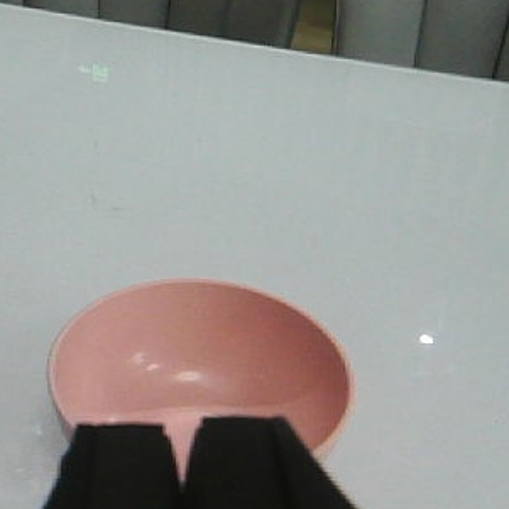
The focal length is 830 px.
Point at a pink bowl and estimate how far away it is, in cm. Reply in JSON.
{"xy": [173, 354], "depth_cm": 41.4}
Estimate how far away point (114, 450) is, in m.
0.10
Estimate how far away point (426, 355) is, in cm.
47.2
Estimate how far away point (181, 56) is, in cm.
86.4
